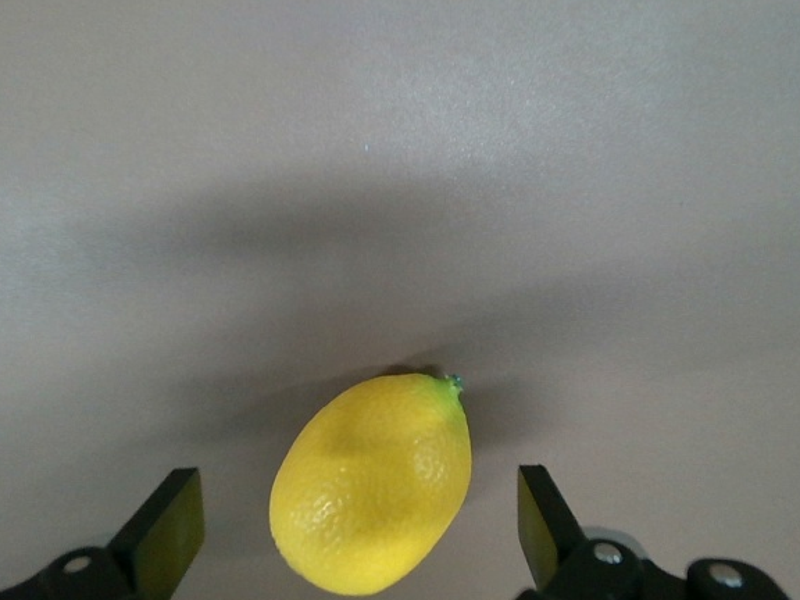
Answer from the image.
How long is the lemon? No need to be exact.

Approx. 0.09 metres

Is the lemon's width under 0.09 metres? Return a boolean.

True

